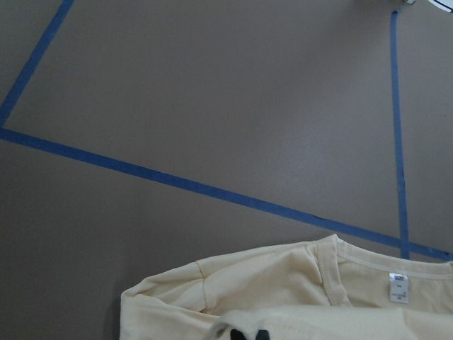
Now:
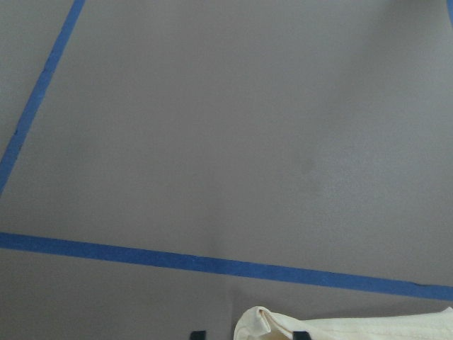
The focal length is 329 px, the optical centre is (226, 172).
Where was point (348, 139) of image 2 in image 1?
[289, 110]
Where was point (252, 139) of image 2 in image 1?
[216, 97]
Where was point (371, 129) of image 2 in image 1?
[308, 106]
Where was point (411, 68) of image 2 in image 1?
[350, 66]
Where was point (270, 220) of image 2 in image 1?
[219, 157]
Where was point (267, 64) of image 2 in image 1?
[238, 43]
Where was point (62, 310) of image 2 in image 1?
[56, 192]
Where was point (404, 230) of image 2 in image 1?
[316, 180]
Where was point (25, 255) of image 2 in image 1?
[30, 150]
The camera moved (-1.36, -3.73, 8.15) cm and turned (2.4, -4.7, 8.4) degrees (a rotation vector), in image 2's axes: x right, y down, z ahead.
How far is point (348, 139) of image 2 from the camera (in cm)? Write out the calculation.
Same point in image 1: (289, 110)
Lens distortion: small
Corrected for the turn = (289, 110) rotated by (-2.4, 4.7, -8.4) degrees = (308, 113)
Disparity in x = 308 - 348 = -40 px
Pixels from centre = 308 - 226 = 82 px
Depth = (focal length · move right - pixels from centre · move ahead) / disparity = (329 · (-1.36) - 82 · 8.15) / (-40) = (-447.44 - 668.3) / (-40) = -1115.74 / (-40) = 27.9 cm
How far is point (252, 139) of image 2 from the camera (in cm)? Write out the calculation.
Same point in image 1: (216, 97)
Lens distortion: small
Corrected for the turn = (216, 97) rotated by (-2.4, 4.7, -8.4) degrees = (233, 112)
Disparity in y = 112 - 139 = -27 px
Pixels from centre = 112 - 172 = -60 px
Depth = (focal length · move down - pixels from centre · move ahead) / disparity = (329 · (-3.73) - (-60) · 8.15) / (-27) = (-1227.17 - (-489)) / (-27) = -738.17 / (-27) = 27.3 cm
